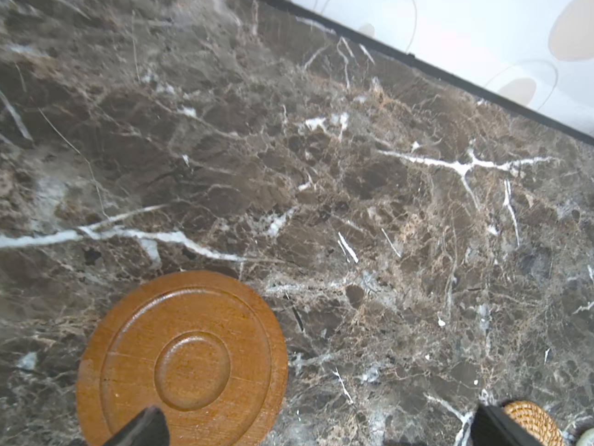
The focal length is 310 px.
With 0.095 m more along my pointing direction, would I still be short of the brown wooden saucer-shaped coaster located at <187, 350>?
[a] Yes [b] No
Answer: [b] No
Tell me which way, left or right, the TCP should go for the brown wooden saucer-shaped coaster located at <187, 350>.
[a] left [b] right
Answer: [a] left
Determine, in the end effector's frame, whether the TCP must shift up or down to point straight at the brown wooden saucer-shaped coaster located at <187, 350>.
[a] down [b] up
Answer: [a] down
